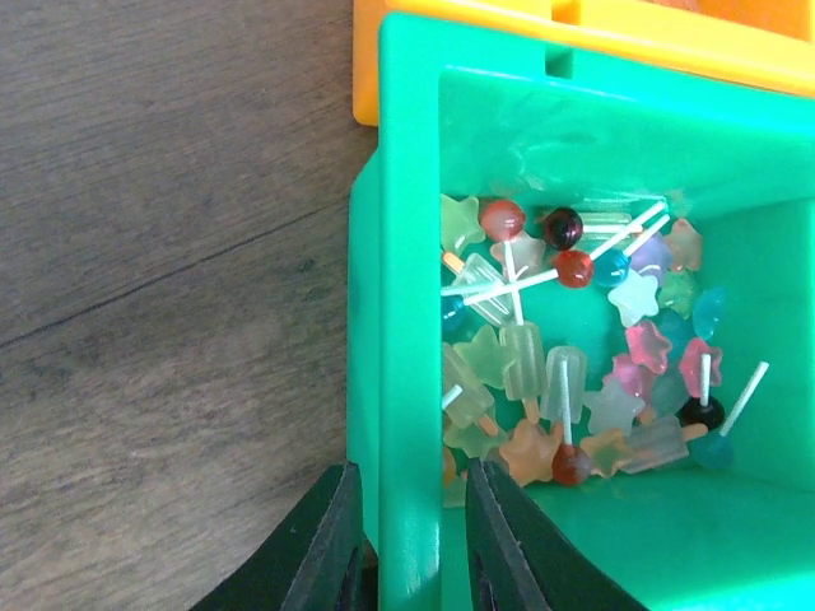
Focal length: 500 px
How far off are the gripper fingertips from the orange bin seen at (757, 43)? ~13 cm
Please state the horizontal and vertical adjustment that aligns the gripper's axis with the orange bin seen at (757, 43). right 8 cm, up 8 cm
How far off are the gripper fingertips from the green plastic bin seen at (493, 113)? ~8 cm
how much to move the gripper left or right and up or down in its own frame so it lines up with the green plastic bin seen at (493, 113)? right 2 cm, up 6 cm
